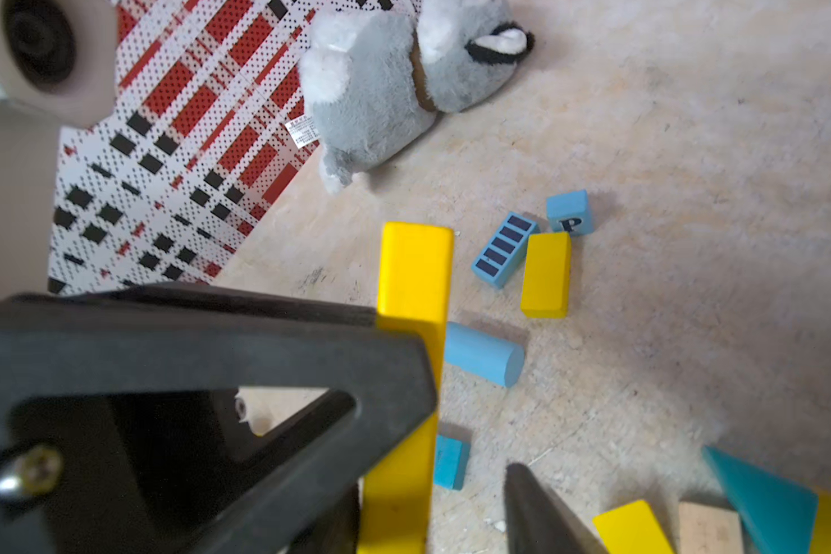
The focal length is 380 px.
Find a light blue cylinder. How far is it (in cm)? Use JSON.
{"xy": [493, 358], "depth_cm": 25.7}
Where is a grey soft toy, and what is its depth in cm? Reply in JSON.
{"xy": [384, 73], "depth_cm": 37.4}
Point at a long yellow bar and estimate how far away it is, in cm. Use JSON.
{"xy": [418, 248], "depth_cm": 8.1}
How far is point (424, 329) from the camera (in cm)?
8.0
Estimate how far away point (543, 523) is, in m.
0.071
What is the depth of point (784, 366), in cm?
20.4
